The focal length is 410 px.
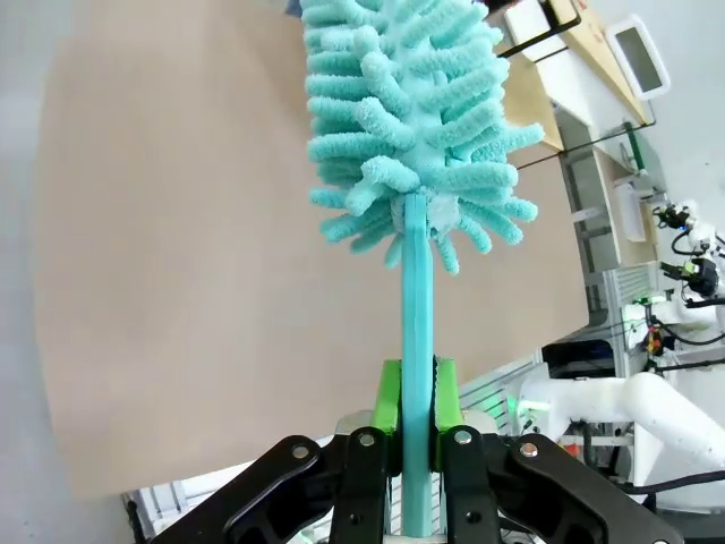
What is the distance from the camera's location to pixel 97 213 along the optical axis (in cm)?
34.8

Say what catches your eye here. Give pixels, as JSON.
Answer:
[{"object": "fluffy microfibre duster", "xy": [415, 136]}]

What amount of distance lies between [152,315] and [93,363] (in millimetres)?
78

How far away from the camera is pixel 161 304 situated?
1.249 feet

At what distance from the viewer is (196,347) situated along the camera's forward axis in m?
0.40

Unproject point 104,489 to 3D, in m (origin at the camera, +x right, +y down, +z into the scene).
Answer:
(-0.251, 0.205, 0.306)

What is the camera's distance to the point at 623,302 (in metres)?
1.81

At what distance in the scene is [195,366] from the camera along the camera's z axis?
39.3cm

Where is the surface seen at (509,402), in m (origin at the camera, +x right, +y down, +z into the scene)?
(0.368, 0.316, 0.969)

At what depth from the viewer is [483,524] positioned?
0.243 feet

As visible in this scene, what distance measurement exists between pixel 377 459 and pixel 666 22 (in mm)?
3062

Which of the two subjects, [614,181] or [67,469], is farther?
[614,181]

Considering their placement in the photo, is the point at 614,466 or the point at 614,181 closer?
the point at 614,181

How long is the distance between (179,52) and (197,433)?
0.44 m

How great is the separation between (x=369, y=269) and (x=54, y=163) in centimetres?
41.2

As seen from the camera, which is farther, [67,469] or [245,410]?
[245,410]

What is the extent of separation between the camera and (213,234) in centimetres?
42.8

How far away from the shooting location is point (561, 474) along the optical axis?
0.09 metres
